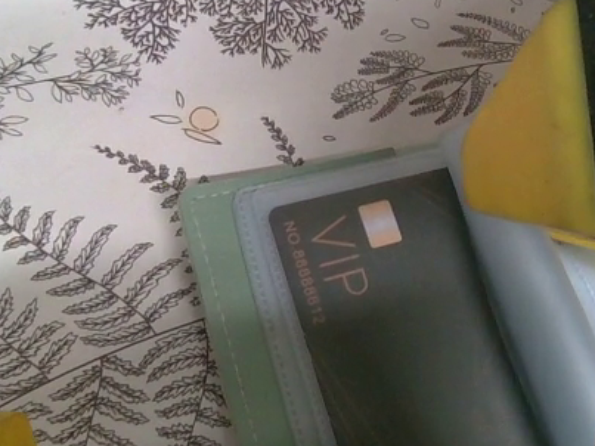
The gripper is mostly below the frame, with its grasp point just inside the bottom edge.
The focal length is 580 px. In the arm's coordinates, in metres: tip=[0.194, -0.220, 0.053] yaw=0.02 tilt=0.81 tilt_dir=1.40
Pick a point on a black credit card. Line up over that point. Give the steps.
Black credit card: pixel (422, 369)
Spot straight below the gripper: (290, 432)
Gap right in the picture ≈ 0.030 m
Gap up in the picture ≈ 0.013 m
Picture right, in the arm's axes = (cos(yaw), sin(yaw)) = (cos(0.02), sin(0.02)) = (1.000, 0.020)
Picture up, in the arm's axes = (-sin(yaw), cos(yaw)) = (-0.020, 1.000)
Move = gap right × picture right + gap up × picture up = 0.030 × (1.000, 0.020) + 0.013 × (-0.020, 1.000) = (0.030, 0.014) m
New position = tip + move = (0.194, -0.220) + (0.030, 0.014) = (0.224, -0.206) m
Distance to move = √(0.030² + 0.014²) = 0.033 m
Lined up already (within 0.02 m)? 0.033 ≥ 0.02, so no
